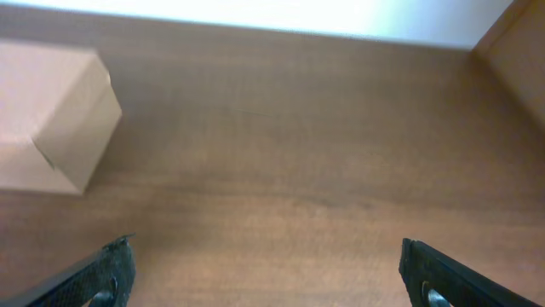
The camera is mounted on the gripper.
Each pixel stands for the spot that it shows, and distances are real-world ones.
How far would I have to move to get from the spot at pixel x=321, y=59 to the spot at pixel x=146, y=210 in a straight line?
Answer:
The distance is about 16.3 inches.
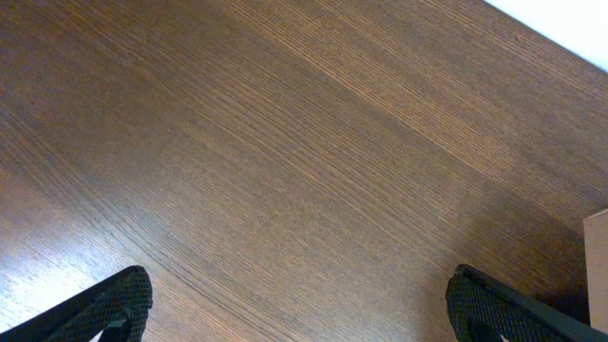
How far would I have to move to get from the spot at pixel x=435, y=32 to the spot at pixel x=526, y=245 in a straight line?
Answer:
The distance is about 9.4 inches.
